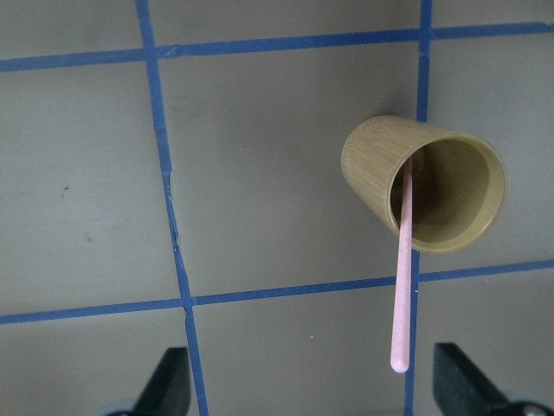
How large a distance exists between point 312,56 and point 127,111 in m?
0.168

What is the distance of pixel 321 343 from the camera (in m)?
0.441

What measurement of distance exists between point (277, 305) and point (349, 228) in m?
0.112

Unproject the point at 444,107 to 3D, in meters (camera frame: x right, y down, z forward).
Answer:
(0.150, -0.091, 0.370)

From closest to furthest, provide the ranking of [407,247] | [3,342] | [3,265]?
[407,247]
[3,265]
[3,342]

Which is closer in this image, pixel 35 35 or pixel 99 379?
pixel 35 35

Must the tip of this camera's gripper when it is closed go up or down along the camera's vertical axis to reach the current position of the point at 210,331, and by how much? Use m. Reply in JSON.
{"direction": "down", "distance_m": 0.074}

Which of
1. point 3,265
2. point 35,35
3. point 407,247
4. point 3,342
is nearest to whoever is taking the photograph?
point 407,247

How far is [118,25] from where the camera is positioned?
33.0 cm

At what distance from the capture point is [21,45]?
329 millimetres

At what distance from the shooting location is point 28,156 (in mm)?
357

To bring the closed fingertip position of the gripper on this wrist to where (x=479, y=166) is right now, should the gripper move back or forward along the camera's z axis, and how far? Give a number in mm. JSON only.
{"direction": "forward", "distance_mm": 112}

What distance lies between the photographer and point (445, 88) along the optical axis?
0.365 m

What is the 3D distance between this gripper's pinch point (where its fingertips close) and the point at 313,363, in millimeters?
313

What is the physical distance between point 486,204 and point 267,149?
0.189 metres

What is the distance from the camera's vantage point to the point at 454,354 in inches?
5.22

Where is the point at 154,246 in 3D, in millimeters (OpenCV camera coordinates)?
(-125, 40, 392)

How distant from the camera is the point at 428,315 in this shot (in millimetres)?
440

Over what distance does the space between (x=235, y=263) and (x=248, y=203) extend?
0.065 meters

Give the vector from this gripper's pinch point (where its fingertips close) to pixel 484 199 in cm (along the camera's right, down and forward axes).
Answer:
(12.6, -6.4, 11.1)

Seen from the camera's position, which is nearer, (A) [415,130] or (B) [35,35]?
(A) [415,130]

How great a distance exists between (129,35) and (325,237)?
25.4cm

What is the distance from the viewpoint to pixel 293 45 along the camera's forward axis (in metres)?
0.345

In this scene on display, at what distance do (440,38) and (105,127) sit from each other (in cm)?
30.6

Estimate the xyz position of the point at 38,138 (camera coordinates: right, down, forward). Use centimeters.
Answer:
(-21.6, -5.9, 35.3)

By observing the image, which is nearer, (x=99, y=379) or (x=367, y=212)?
(x=367, y=212)

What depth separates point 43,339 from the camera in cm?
41.5
